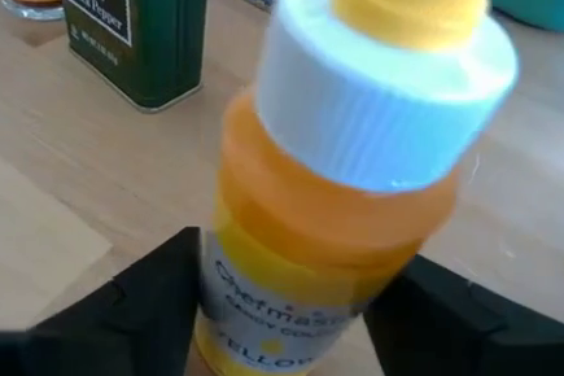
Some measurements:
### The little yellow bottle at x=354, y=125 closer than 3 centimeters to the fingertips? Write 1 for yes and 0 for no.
0

